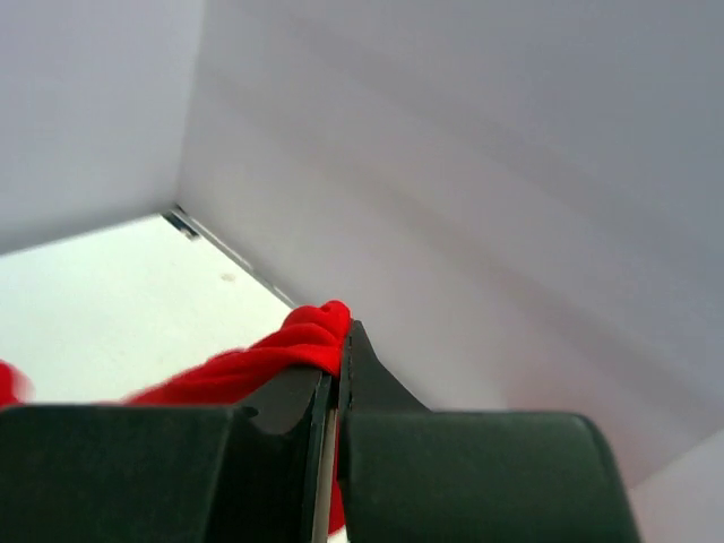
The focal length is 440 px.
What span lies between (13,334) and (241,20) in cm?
71.9

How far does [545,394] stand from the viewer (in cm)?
80.9

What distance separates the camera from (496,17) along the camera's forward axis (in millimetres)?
648

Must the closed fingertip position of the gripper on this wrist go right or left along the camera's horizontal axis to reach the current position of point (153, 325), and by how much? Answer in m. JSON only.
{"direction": "left", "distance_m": 0.397}

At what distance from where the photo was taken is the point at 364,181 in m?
0.863

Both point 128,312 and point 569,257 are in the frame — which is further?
point 128,312

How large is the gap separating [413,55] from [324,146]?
247 millimetres

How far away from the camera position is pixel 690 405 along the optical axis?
0.685 metres

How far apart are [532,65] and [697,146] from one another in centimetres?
24.6

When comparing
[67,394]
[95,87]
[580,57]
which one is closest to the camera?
[580,57]

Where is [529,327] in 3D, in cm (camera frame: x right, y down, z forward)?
(29.7, 8.7, 78.2)

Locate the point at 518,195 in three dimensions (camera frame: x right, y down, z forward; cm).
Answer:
(25.4, -13.5, 71.8)

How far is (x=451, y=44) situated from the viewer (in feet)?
2.273

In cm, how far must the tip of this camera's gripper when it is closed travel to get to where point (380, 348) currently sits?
84.6

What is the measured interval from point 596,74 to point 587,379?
1.594 feet

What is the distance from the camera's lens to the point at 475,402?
35.29 inches

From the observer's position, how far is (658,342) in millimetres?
679

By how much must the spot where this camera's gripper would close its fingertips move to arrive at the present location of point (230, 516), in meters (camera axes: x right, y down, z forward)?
(-0.004, 0.002, -0.115)

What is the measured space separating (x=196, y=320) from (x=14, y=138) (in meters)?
0.456

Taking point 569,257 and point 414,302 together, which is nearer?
point 569,257

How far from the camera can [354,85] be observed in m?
0.804

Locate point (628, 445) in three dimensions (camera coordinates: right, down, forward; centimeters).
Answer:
(46.1, 28.9, 75.9)

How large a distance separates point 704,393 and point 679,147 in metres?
0.374

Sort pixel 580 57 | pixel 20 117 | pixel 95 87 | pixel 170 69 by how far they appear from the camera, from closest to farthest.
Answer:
pixel 580 57
pixel 20 117
pixel 95 87
pixel 170 69

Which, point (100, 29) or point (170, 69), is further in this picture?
point (170, 69)

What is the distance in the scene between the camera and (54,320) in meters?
0.780

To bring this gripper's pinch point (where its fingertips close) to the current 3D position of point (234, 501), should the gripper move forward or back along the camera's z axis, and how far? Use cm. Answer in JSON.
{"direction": "back", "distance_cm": 11.4}
